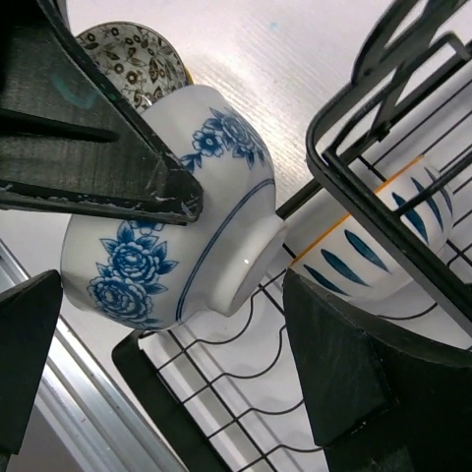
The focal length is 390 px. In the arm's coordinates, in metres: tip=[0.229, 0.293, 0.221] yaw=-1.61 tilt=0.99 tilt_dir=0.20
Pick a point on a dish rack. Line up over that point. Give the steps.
Dish rack: pixel (213, 381)
Going straight down, the gripper lands at: (169, 281)
Error right in the image ≈ -0.038 m (as if seen from straight overhead; perspective puts the point's pixel right of the landing spot)
Error up in the image ≈ -0.096 m
Image right, in the arm's axes = (cos(yaw), sin(yaw)) = (cos(-1.61), sin(-1.61)) = (-0.039, -0.999)
Image up, in the arm's axes = (-sin(yaw), cos(yaw)) = (0.999, -0.039)
Move = error right × image right + error up × image up = -0.038 × (-0.039, -0.999) + (-0.096) × (0.999, -0.039) = (-0.094, 0.042) m
Goal = tip + move = (0.229, 0.293) + (-0.094, 0.042) = (0.135, 0.335) m
Length of the move = √((-0.094)² + 0.042²) = 0.103 m
Already lined up (within 0.02 m)? 0.103 ≥ 0.02, so no
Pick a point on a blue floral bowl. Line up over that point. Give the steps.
Blue floral bowl: pixel (147, 275)
Going straight down, the gripper lands at: (169, 281)
Error right in the image ≈ -0.003 m
Error up in the image ≈ 0.003 m
Image right, in the arm's axes = (cos(yaw), sin(yaw)) = (cos(-1.61), sin(-1.61)) = (-0.039, -0.999)
Image up, in the arm's axes = (-sin(yaw), cos(yaw)) = (0.999, -0.039)
Move = error right × image right + error up × image up = -0.003 × (-0.039, -0.999) + 0.003 × (0.999, -0.039) = (0.003, 0.003) m
Goal = tip + move = (0.229, 0.293) + (0.003, 0.003) = (0.232, 0.296) m
Length of the move = √(0.003² + 0.003²) = 0.004 m
Already lined up (within 0.02 m)? 0.004 < 0.02, so yes
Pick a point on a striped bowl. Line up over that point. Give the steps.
Striped bowl: pixel (345, 261)
Going straight down, the gripper lands at: (169, 281)
Error right in the image ≈ 0.066 m
Error up in the image ≈ 0.008 m
Image right, in the arm's axes = (cos(yaw), sin(yaw)) = (cos(-1.61), sin(-1.61)) = (-0.039, -0.999)
Image up, in the arm's axes = (-sin(yaw), cos(yaw)) = (0.999, -0.039)
Move = error right × image right + error up × image up = 0.066 × (-0.039, -0.999) + 0.008 × (0.999, -0.039) = (0.005, -0.066) m
Goal = tip + move = (0.229, 0.293) + (0.005, -0.066) = (0.234, 0.227) m
Length of the move = √(0.005² + (-0.066)²) = 0.066 m
Already lined up (within 0.02 m)? 0.066 ≥ 0.02, so no
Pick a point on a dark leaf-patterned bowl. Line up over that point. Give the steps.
Dark leaf-patterned bowl: pixel (138, 59)
Going straight down, the gripper lands at: (169, 281)
Error right in the image ≈ -0.093 m
Error up in the image ≈ 0.181 m
Image right, in the arm's axes = (cos(yaw), sin(yaw)) = (cos(-1.61), sin(-1.61)) = (-0.039, -0.999)
Image up, in the arm's axes = (-sin(yaw), cos(yaw)) = (0.999, -0.039)
Move = error right × image right + error up × image up = -0.093 × (-0.039, -0.999) + 0.181 × (0.999, -0.039) = (0.184, 0.086) m
Goal = tip + move = (0.229, 0.293) + (0.184, 0.086) = (0.413, 0.379) m
Length of the move = √(0.184² + 0.086²) = 0.203 m
Already lined up (within 0.02 m)? 0.203 ≥ 0.02, so no
